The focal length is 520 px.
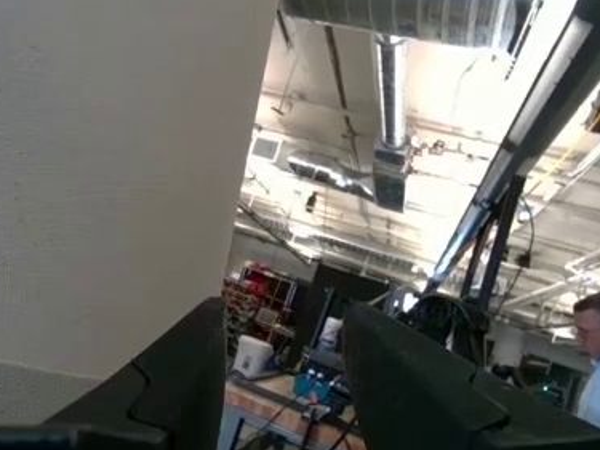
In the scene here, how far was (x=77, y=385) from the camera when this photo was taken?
0.452ft

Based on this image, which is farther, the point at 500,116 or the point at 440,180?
the point at 440,180

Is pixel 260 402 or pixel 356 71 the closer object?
pixel 260 402

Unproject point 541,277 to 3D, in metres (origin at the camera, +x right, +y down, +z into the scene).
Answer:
(2.281, 0.505, 5.141)

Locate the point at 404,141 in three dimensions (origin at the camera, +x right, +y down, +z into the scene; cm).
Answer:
(83.0, -67.3, 431.6)

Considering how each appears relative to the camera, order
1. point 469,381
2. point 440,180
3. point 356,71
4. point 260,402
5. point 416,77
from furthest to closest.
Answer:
point 440,180 → point 356,71 → point 416,77 → point 260,402 → point 469,381

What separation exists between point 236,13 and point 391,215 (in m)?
5.19

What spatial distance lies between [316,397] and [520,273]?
11.403 ft

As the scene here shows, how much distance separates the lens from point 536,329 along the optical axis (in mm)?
5130

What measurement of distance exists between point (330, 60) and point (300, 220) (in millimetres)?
1802

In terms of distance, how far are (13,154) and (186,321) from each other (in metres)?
0.07

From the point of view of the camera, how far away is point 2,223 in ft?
0.41

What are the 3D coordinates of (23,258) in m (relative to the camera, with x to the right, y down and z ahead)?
(-0.073, 0.009, 0.129)

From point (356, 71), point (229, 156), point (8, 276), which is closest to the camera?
point (8, 276)

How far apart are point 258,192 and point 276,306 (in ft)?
4.30

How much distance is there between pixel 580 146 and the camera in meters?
3.71

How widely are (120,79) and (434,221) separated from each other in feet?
17.15

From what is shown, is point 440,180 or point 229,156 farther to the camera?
point 440,180

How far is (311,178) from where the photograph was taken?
5.30m

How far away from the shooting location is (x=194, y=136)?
0.19 meters

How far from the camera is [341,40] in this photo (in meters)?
3.92

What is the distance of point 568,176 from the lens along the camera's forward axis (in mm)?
3840

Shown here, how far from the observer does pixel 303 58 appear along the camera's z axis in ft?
14.03
